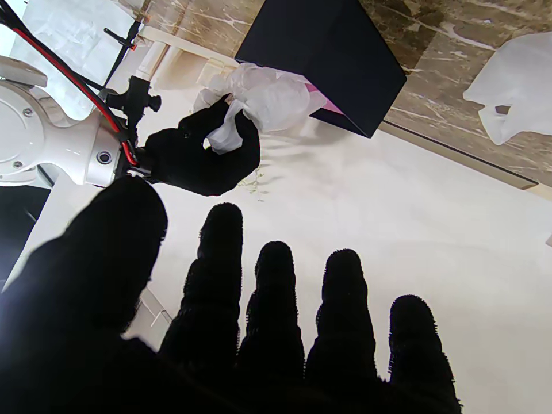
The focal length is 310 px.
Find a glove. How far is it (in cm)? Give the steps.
Location: (207, 173)
Edge pixels: (185, 118), (224, 192)
Size in pixels = √((224 − 185)² + (192 − 118)²) = 84 px
Physical size ≈ 8.8 cm
Depth = focal length × physical size / size in pixels = 310 × 8.8 / 84 = 32.5 cm
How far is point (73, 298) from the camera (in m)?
0.057
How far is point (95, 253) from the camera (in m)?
0.063
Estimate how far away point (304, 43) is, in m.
0.270
